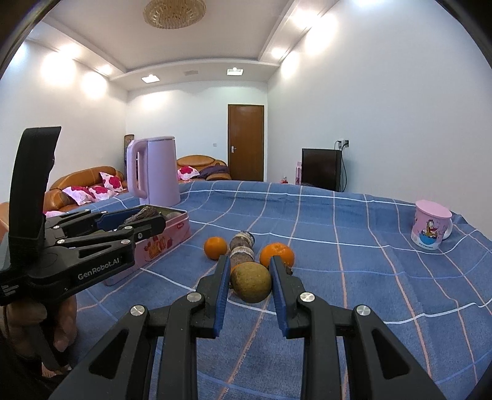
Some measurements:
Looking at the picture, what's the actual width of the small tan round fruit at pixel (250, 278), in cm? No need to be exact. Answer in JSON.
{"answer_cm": 2}
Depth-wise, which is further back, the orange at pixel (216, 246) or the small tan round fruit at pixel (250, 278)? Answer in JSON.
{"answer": "orange"}
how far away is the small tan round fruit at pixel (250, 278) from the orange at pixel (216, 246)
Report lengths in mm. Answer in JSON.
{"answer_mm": 177}
